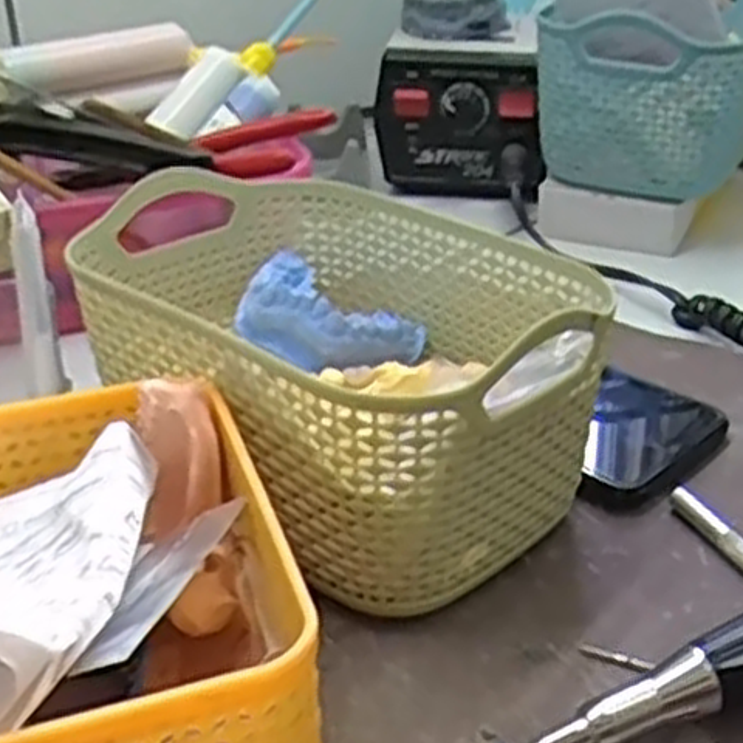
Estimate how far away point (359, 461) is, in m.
0.329
